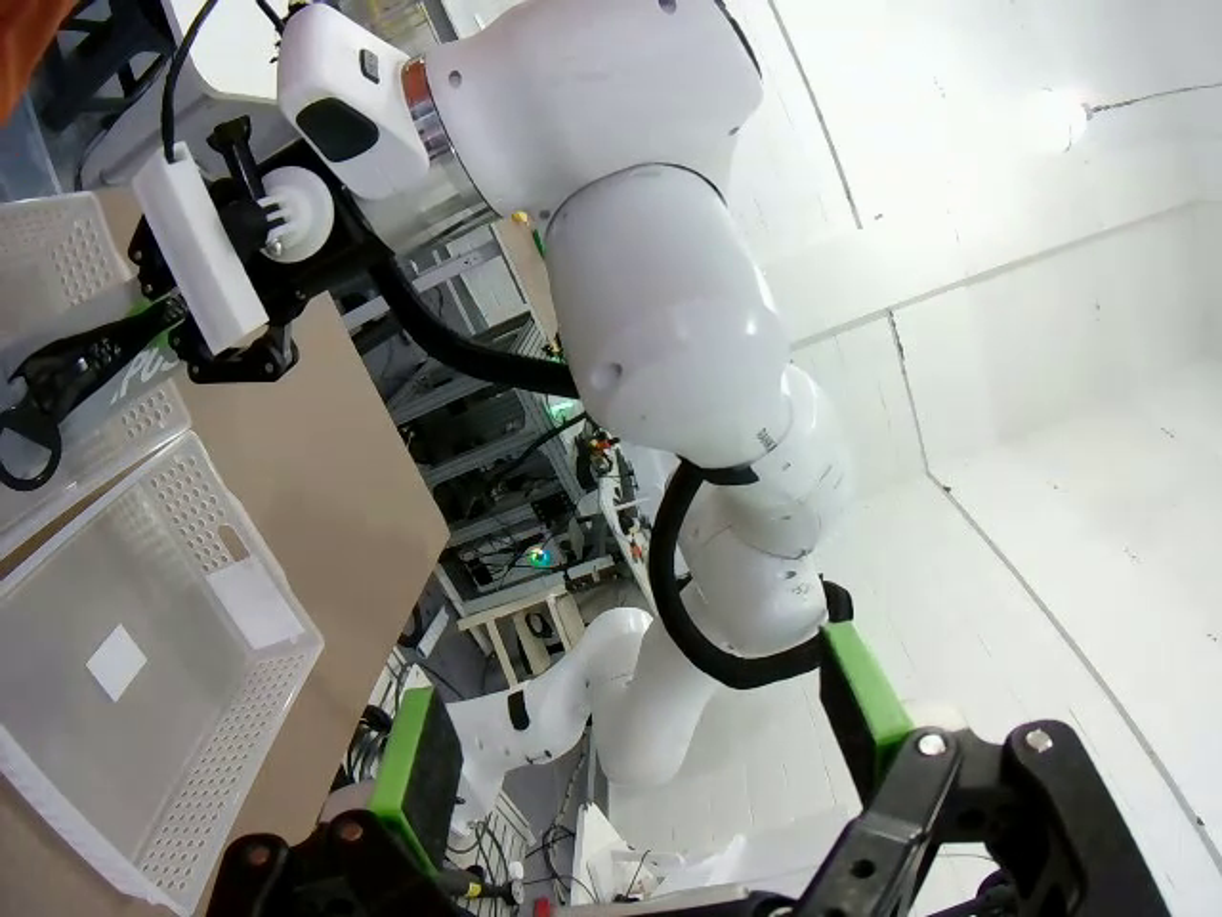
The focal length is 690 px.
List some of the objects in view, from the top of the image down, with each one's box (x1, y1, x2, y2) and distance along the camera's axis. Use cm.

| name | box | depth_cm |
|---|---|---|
| white plastic basket | [0, 193, 189, 556] | 41.2 |
| white plastic basket | [0, 434, 323, 915] | 43.6 |

